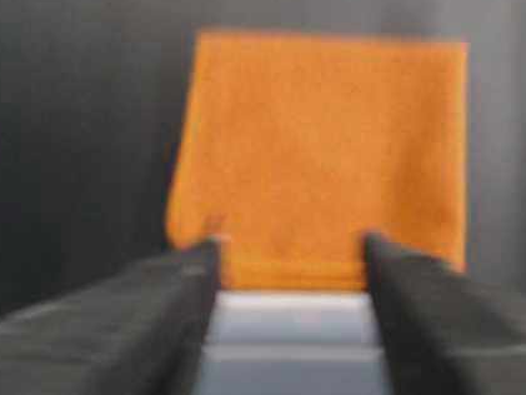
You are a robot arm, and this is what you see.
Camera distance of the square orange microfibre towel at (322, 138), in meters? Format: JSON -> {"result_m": 0.45}
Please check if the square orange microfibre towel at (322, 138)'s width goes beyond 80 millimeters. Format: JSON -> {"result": true}
